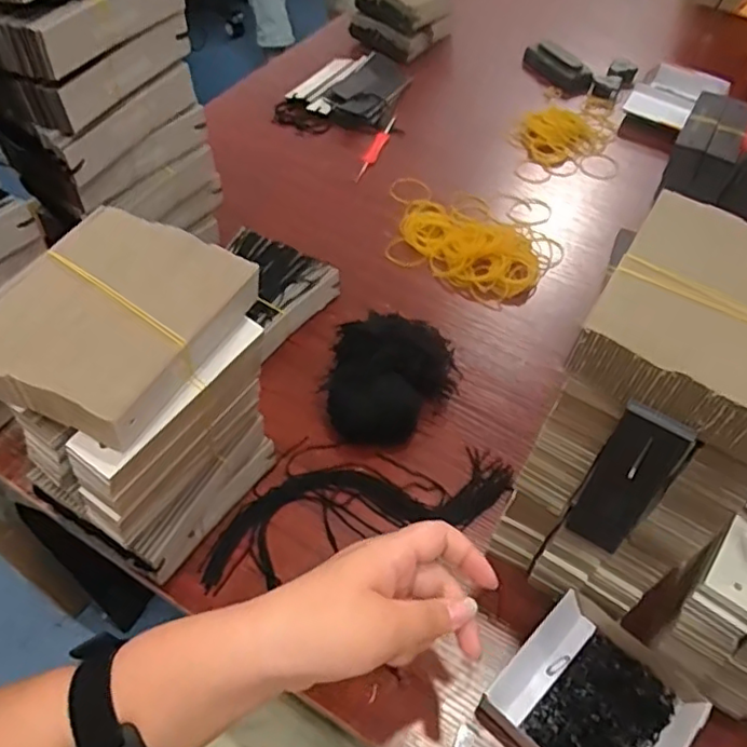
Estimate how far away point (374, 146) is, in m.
0.811
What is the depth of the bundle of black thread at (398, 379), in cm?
55.7
